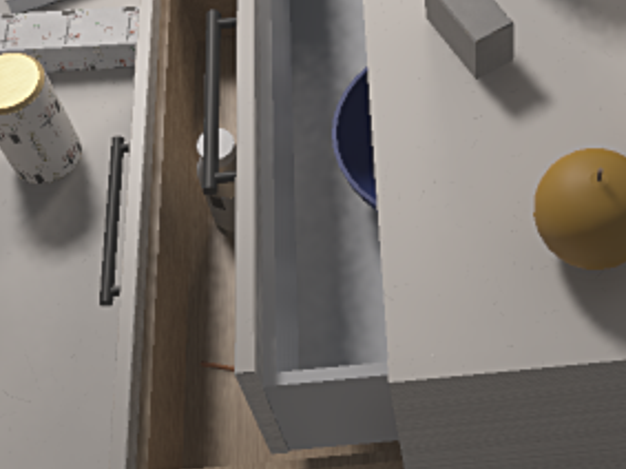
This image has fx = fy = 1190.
Checking the surface at [304, 186] against the box at [60, 38], the farther from the camera turns out to be the box at [60, 38].
The distance between the lens and the surface at [423, 180] is 71.7cm.
The camera's distance to the surface at [167, 107] comes out to 102.1cm.
Comparing the surface at [224, 217] and the surface at [562, 36], the more distant object is the surface at [224, 217].
The image puts the surface at [343, 350] at a depth of 83.6cm.
Measured from the camera, the surface at [200, 89] is 115.4cm away.
